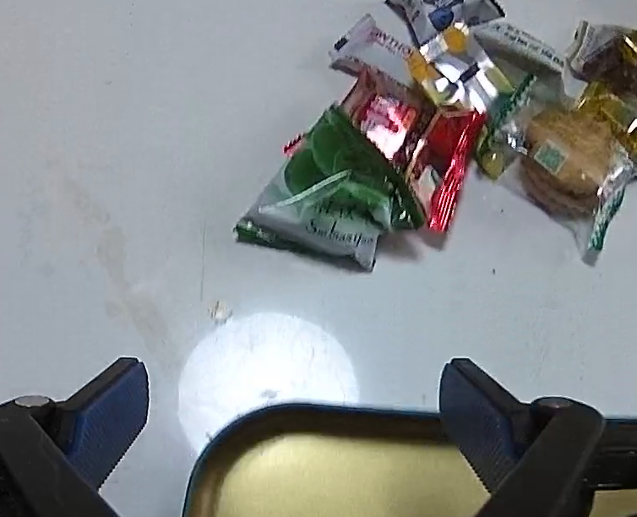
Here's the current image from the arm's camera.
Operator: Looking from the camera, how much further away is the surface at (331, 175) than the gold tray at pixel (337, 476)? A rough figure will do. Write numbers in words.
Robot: four centimetres
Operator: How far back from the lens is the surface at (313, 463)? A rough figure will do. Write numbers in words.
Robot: twenty-four centimetres
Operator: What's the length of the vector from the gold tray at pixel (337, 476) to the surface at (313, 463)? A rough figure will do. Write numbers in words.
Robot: one centimetre
